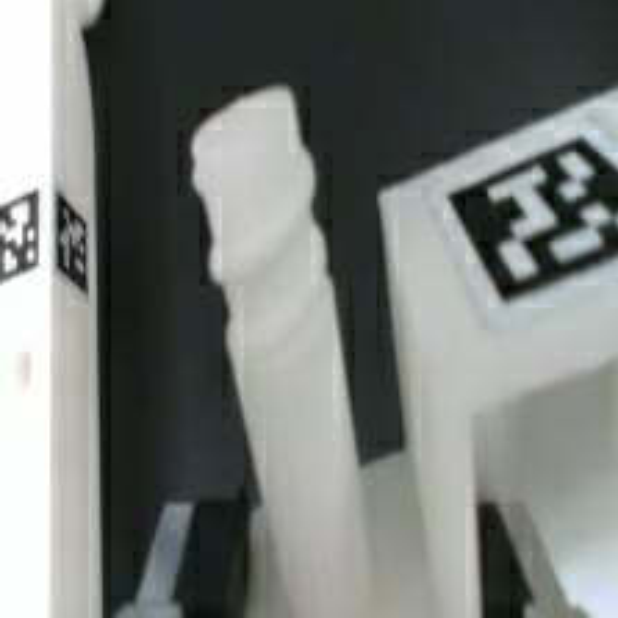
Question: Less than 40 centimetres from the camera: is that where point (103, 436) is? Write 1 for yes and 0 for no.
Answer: 1

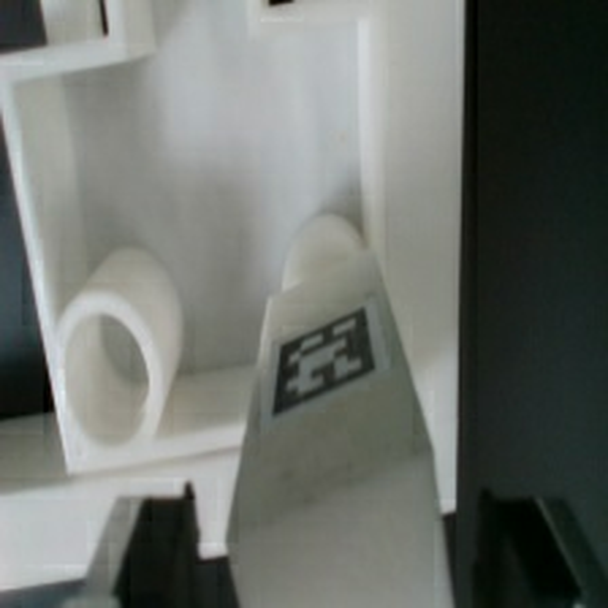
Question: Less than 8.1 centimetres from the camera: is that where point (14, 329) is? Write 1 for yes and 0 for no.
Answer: 0

